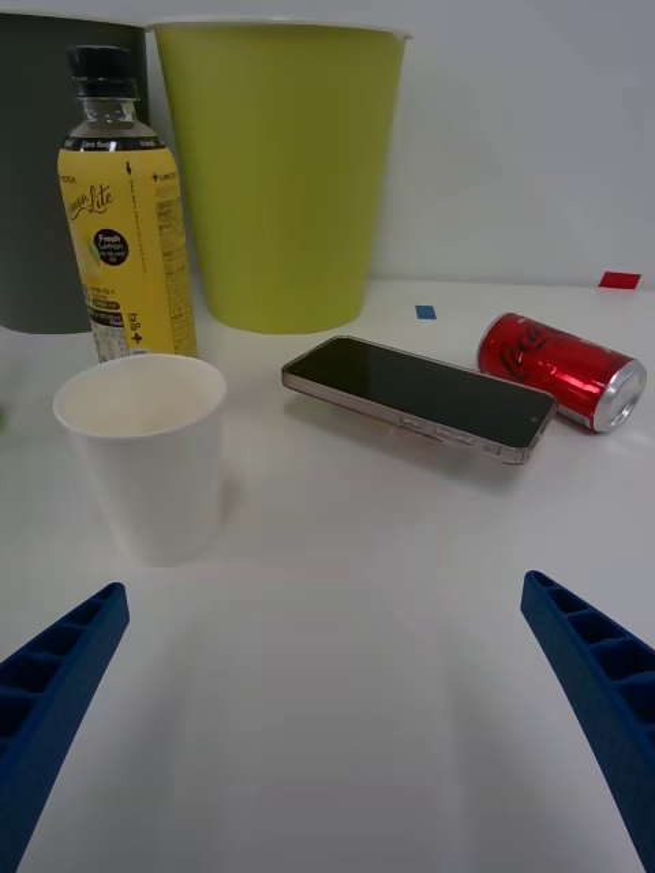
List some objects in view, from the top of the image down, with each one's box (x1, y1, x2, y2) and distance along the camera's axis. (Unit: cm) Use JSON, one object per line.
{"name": "dark gray trash bin", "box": [0, 14, 149, 333], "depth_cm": 44.1}
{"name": "green trash bin", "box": [153, 18, 407, 333], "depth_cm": 38.5}
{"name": "yellow lemon drink bottle", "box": [57, 45, 196, 361], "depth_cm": 27.3}
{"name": "red soda can", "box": [478, 312, 647, 432], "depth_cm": 34.1}
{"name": "black smartphone", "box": [282, 337, 557, 464], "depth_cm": 31.6}
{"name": "white paper cup", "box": [53, 355, 227, 566], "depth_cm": 26.9}

